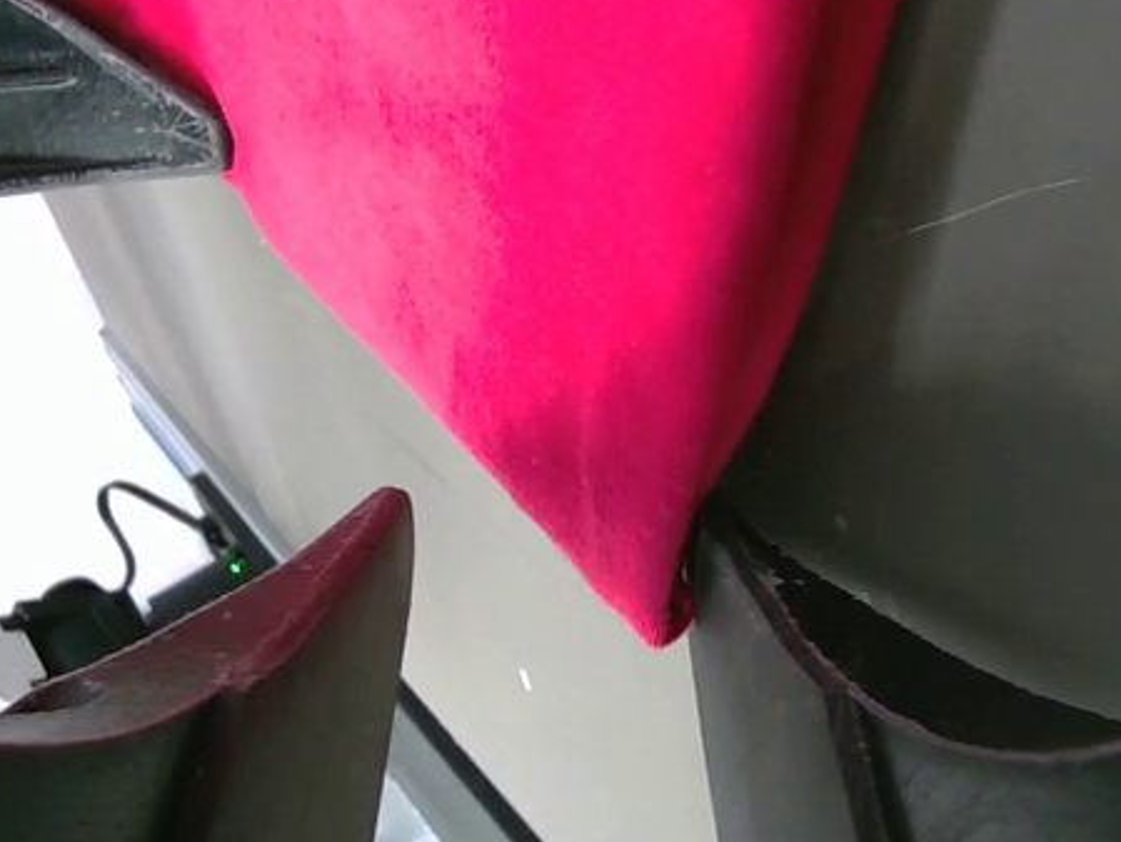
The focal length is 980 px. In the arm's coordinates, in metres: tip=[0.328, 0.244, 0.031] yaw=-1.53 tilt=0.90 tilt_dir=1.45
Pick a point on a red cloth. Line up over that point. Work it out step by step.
Red cloth: pixel (530, 26)
Spot straight below the gripper: (556, 497)
Error right in the picture ≈ -0.007 m
Error up in the picture ≈ 0.071 m
Picture right, in the arm's axes = (cos(yaw), sin(yaw)) = (cos(-1.53), sin(-1.53)) = (0.041, -0.999)
Picture up, in the arm's axes = (-sin(yaw), cos(yaw)) = (0.999, 0.041)
Move = error right * picture right + error up * picture up = -0.007 * (0.041, -0.999) + 0.071 * (0.999, 0.041) = (0.071, 0.010) m
Target = tip + move = (0.328, 0.244) + (0.071, 0.010) = (0.399, 0.254) m
Length of the move = sqrt(0.071^2 + 0.010^2) = 0.072 m
Lined up before moving (within 0.02 m)? 0.072 >= 0.02, so no
